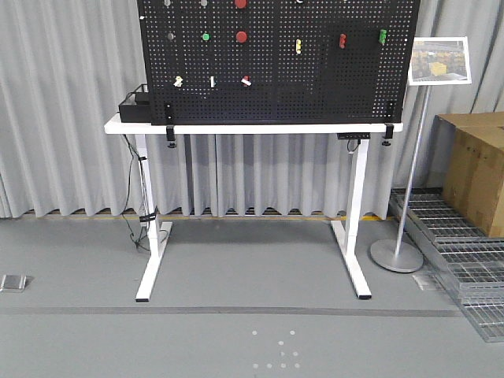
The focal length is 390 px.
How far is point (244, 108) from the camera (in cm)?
149.4
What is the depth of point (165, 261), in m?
2.10
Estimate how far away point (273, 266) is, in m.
2.10
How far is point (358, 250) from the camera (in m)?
2.20
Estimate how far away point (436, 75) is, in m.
1.67
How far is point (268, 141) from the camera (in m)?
2.33
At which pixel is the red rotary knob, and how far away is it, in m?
(342, 38), 1.387 m
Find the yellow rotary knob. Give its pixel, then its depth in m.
(298, 47), 1.389 m
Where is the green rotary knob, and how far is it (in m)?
(383, 34), 1.369 m
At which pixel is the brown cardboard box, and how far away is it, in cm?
(468, 153), 198.4 cm
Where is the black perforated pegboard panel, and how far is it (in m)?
(217, 62), 1.419 m
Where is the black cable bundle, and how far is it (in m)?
(137, 209), 2.480 m
